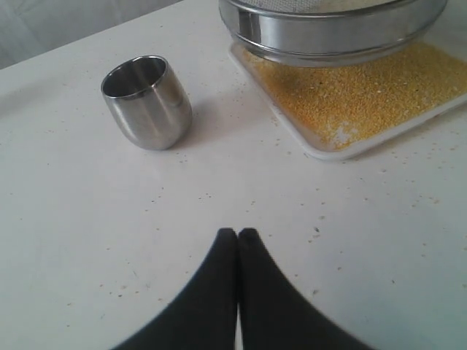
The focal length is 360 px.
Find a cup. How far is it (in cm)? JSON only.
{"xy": [146, 102], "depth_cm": 32.0}
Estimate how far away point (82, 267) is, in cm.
29.5
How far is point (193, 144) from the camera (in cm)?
36.6
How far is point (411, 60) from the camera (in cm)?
36.6
